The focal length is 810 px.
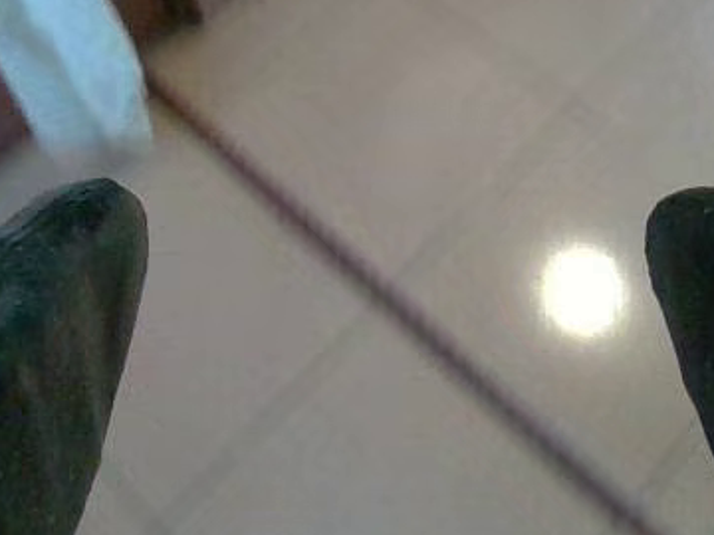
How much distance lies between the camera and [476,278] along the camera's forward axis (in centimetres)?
82.6

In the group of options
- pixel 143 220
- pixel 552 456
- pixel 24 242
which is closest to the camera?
pixel 24 242

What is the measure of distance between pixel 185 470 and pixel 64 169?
0.354 m

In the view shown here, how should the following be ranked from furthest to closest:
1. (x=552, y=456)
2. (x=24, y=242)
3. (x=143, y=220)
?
(x=552, y=456)
(x=143, y=220)
(x=24, y=242)

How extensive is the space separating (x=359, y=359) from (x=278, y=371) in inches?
3.25

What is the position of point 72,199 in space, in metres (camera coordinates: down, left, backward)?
(-0.008, 0.032, -0.090)

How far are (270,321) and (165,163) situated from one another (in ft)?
0.689

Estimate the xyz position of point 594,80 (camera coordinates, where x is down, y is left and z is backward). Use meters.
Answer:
(-0.205, -0.259, -0.858)

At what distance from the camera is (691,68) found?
0.853 m

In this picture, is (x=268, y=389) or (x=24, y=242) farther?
(x=268, y=389)

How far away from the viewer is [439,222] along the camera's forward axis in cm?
84.0

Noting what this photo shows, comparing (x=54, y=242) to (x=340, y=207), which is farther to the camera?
(x=340, y=207)

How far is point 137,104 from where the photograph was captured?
2.834 feet

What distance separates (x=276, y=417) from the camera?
811mm

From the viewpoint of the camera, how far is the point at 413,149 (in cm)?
85.7

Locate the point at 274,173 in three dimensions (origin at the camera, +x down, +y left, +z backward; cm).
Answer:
(-10.3, 8.9, -86.3)

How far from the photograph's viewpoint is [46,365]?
6.9 cm

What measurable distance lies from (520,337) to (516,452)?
11.0 centimetres

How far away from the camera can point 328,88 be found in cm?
88.2

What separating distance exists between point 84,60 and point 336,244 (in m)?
0.309

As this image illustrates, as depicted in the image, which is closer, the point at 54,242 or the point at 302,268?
the point at 54,242

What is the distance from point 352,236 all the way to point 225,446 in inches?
9.57

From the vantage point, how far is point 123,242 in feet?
0.298
